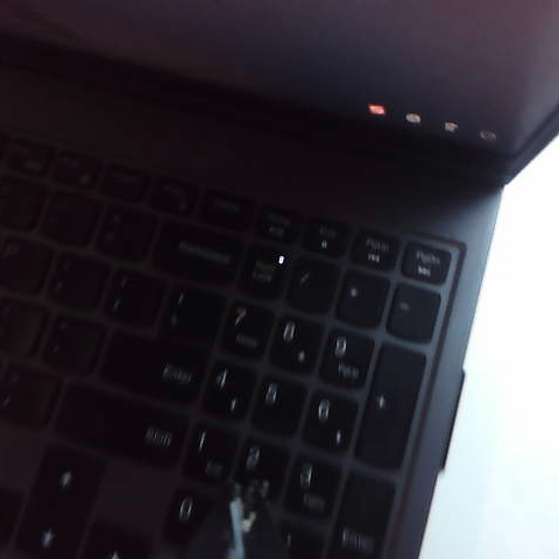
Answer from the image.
fingertips to the keypad: 61 millimetres
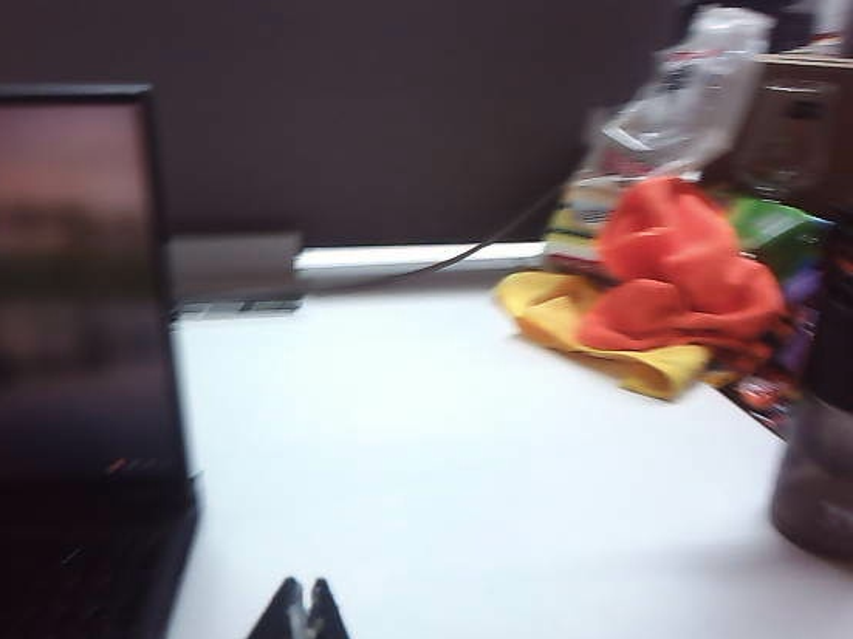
fingertips to the dark container at 813,478: 412 millimetres
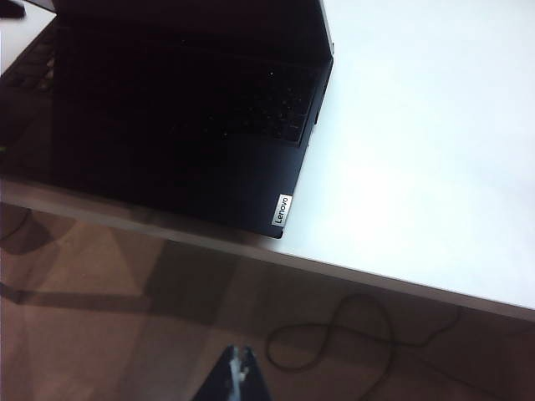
fingertips to the laptop at 168,142: 304 millimetres
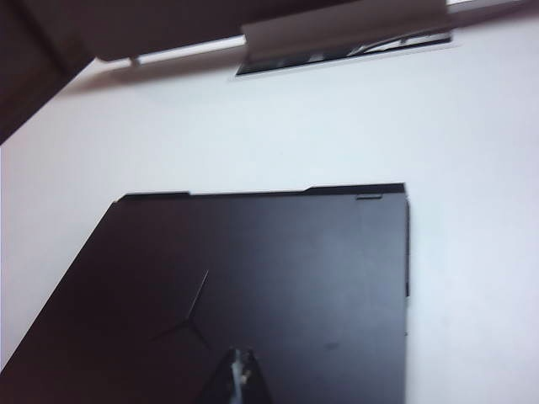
fingertips to the lid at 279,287: 243 millimetres
